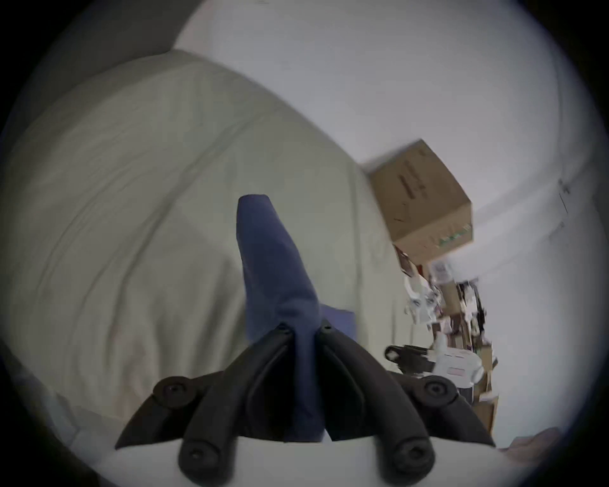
Could you tell me how far apart the point at (172, 345) and the point at (300, 158) really are? 605 millimetres
Could you tell me how far apart the point at (365, 179) and the point at (403, 258) really are? 569 millimetres
Could you tell me how far apart the point at (259, 372) and the point at (436, 294) really are? 1096 millimetres
Distance of the point at (403, 258) from the lens? 994 millimetres
what depth is the point at (365, 179) at 1109 millimetres
How far away does the point at (172, 345) sit from the point where this was shot? 158 millimetres
Determine whether the point at (436, 294) is located at a distance greater than 600 millimetres from the camera. yes
Looking at this photo, what's the depth of the point at (312, 226)? 453 millimetres
